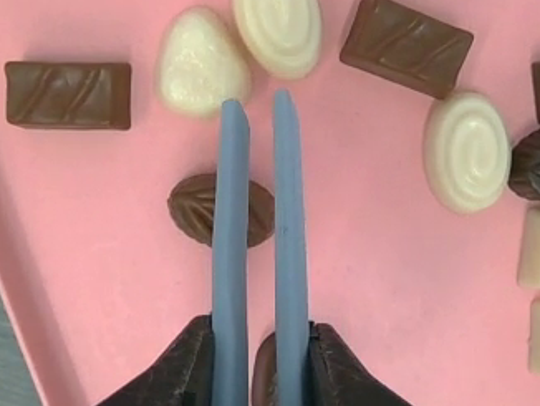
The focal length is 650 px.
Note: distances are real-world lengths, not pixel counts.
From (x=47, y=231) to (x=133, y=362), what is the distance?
5.2 centimetres

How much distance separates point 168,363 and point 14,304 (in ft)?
0.377

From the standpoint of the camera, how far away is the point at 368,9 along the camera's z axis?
0.197m

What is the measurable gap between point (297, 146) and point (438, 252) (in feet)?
0.260

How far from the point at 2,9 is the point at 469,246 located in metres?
0.167

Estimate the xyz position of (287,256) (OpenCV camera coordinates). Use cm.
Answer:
(0.4, 1.1, 13.6)

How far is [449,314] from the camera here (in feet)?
0.719

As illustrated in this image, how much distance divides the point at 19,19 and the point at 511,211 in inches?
6.66

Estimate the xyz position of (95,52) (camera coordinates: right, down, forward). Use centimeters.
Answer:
(-5.5, -4.7, 20.8)

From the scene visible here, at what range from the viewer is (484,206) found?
20.5 cm

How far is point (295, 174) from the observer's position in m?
0.154

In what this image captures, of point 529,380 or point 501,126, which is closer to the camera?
point 501,126

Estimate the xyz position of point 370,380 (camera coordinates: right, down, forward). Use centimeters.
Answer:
(1.6, 2.9, 10.2)

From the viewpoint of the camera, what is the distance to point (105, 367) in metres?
0.219

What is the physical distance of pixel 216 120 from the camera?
0.692 ft

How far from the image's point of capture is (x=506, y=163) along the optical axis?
201mm

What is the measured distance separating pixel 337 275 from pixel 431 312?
3.5 cm

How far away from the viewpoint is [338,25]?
0.682 feet

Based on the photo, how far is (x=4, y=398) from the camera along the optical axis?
222 mm
